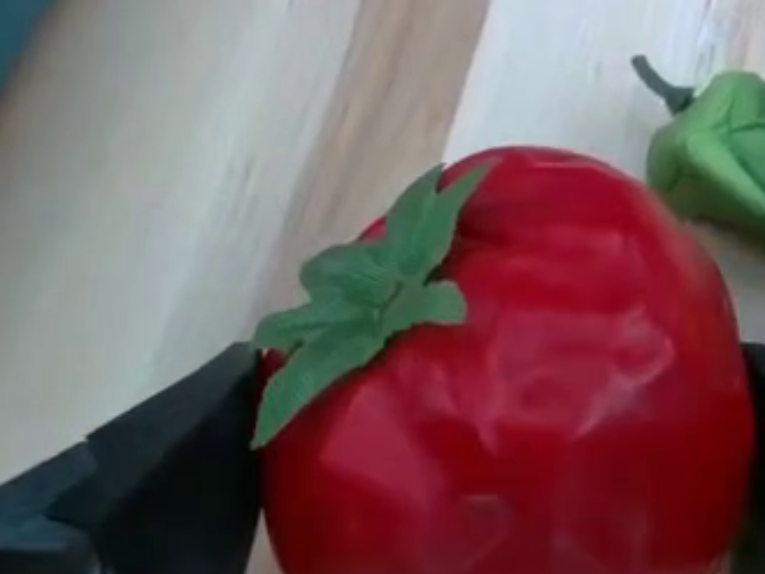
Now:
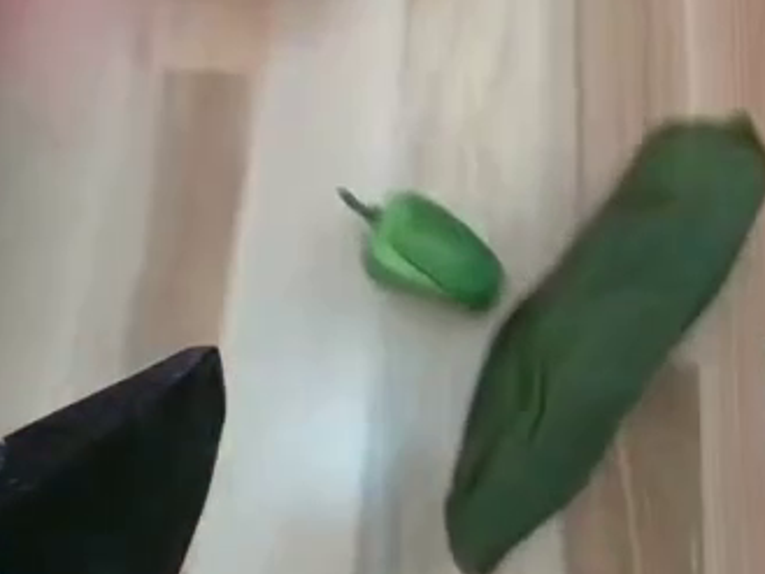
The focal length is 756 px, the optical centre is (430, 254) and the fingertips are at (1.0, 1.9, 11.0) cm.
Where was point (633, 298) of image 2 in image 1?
out of view
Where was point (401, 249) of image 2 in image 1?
[735, 149]
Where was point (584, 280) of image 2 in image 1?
out of view
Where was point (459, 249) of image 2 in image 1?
out of view
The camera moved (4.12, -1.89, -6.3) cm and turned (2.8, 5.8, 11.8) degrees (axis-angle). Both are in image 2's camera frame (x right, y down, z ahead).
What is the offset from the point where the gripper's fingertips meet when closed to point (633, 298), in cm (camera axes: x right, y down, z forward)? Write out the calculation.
Match in image 1: out of view, so can't triangulate
Estimated depth ≈ 17.5 cm
Right of the camera = (x − centre x) × depth / focal length = (633 − 430) × 17.5 / 756 = 4.7 cm
Down from the camera = (y − centre y) × depth / focal length = (298 − 254) × 17.5 / 756 = 1.0 cm
From the fingertips = (right, down, depth) − fingertips = (4.7, 1.0, 17.5) − (1.0, 1.9, 11.0) = (3.7, -0.9, 6.5) cm
Would closing now pinch that exact spot? no
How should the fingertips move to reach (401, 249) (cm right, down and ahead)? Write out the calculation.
Match in image 1: (735, 149)
Lens distortion: small
Corrected for the turn = (735, 149) rotated by (-2.8, -5.8, -11.8) degrees = (625, 139)
Disparity in x = 625 − 401 = 224 px
Pixels from centre = 625 − 430 = 195 px
Depth = (focal length × move right − pixels from centre × move ahead) / disparity = (756 × 4.12 − 195 × (-6.3)) / 224 = (3114.72 − (-1228.5)) / 224 = 4343.22 / 224 = 19.4 cm
Right of the camera = (x − centre x) × depth / focal length = (401 − 430) × 19.4 / 756 = -0.7 cm
Down from the camera = (y − centre y) × depth / focal length = (249 − 254) × 19.4 / 756 = -0.1 cm
From the fingertips = (right, down, depth) − fingertips = (-0.7, -0.1, 19.4) − (1.0, 1.9, 11.0) = (-1.7, -2.0, 8.4) cm
Would closing now pinch that exact spot? no
